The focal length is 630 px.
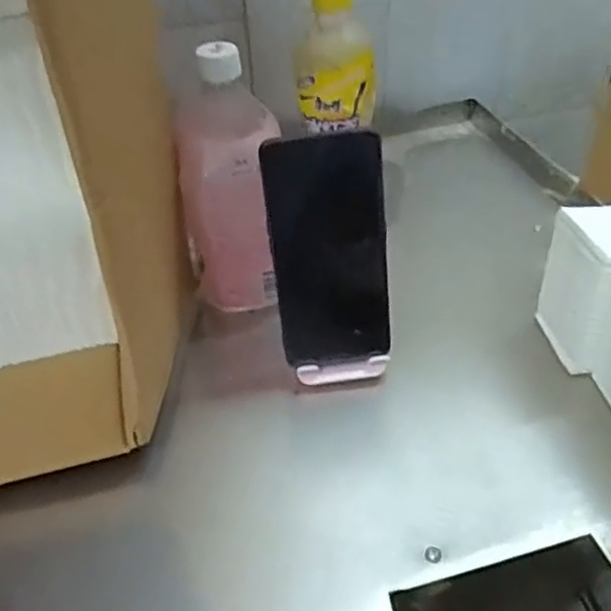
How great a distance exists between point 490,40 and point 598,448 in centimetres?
52.4

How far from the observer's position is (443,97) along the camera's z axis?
2.516 feet

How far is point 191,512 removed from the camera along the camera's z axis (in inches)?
18.31

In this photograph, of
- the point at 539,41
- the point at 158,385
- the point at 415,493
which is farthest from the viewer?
the point at 539,41

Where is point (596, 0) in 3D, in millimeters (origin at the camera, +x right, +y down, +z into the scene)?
(334, -351, 732)

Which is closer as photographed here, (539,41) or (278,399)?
(278,399)

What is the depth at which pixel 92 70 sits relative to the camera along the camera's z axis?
28.9cm

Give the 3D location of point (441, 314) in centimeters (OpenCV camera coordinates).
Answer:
(11.2, 0.7, 52.2)

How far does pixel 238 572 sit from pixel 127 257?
0.255m

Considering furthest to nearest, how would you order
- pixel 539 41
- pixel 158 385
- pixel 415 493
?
1. pixel 539 41
2. pixel 415 493
3. pixel 158 385

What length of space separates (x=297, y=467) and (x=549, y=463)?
0.178 meters

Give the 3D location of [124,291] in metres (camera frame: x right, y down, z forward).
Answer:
(-0.099, -0.008, 0.349)

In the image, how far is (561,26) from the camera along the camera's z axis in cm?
74.7

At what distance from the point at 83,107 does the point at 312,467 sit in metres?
0.301

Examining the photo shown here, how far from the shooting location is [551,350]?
477mm

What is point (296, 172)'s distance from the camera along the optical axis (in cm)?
40.0

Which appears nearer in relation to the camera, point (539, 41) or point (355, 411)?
point (355, 411)

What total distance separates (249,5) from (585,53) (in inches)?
16.10

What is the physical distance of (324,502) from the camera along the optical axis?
47.2 cm

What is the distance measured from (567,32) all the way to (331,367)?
0.548 metres

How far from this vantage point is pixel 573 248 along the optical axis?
426 mm

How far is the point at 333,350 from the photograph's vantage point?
1.500ft
